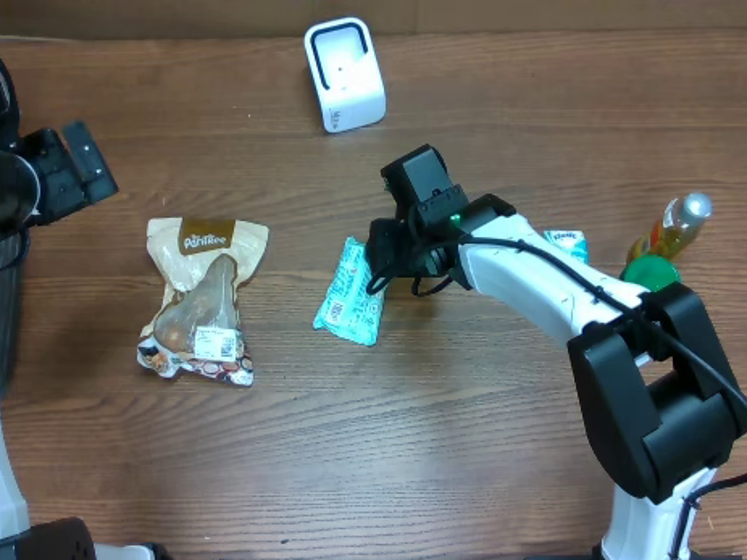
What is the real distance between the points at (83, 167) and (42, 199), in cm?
4.8
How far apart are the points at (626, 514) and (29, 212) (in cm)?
53.3
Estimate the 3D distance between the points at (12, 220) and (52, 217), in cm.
4.8
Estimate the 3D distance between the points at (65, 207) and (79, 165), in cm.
4.1
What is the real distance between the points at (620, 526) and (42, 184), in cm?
55.7
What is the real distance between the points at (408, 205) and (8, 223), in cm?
36.7
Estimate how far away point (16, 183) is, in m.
0.53
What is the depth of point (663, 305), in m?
0.49
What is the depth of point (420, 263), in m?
0.79
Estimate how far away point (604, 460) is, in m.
0.53
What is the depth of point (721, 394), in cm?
49.7
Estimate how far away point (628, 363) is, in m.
0.48
